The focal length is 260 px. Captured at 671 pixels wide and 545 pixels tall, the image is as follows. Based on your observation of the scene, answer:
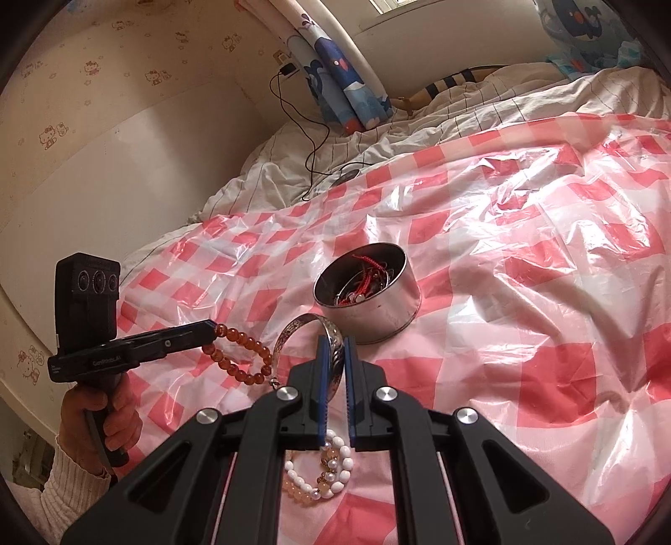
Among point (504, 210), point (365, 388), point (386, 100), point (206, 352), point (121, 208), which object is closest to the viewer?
point (365, 388)

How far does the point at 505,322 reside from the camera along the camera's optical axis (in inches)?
6.02

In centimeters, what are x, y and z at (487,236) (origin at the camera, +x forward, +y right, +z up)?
(22.5, 15.1, 4.5)

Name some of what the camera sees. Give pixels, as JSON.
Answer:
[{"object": "silver bangle", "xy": [311, 336]}, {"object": "black cable", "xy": [311, 138]}]

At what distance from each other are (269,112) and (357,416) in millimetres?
1321

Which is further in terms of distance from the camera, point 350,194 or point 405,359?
point 350,194

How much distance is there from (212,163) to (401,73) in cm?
80.5

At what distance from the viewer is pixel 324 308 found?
22.9 cm

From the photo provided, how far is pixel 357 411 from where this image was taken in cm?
7.1

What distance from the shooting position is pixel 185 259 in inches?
19.83

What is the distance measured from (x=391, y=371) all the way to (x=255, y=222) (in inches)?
23.35

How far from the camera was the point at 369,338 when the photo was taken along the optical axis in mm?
227

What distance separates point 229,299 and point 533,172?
0.524 meters

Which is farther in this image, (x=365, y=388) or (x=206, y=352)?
(x=206, y=352)

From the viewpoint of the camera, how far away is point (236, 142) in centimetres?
94.7

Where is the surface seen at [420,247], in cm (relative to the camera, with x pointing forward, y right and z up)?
(28.7, 9.6, 4.0)

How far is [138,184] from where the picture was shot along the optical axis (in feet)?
2.093

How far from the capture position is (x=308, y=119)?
2.751 ft
